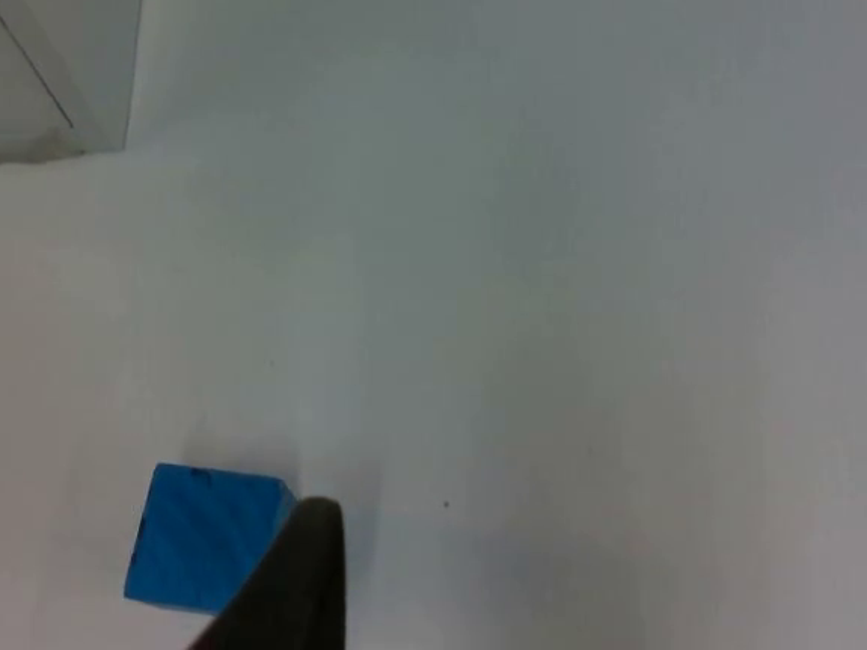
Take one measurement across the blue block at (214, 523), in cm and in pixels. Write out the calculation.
True span ≈ 5.0 cm
Edge pixels: (194, 610), (226, 472)
Span in the image = √((226 − 194)² + (610 − 472)²) = 142 px
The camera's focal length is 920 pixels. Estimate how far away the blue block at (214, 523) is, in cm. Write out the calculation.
Distance = focal length × true span / span in the image = 920 × 5.0 / 142 = 32.4 cm
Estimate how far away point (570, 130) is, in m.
0.457
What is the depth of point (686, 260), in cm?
42.5
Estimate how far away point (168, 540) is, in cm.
33.9
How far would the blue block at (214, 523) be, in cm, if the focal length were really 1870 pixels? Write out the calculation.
Distance = focal length × true span / span in the image = 1870 × 5.0 / 142 = 65.8 cm
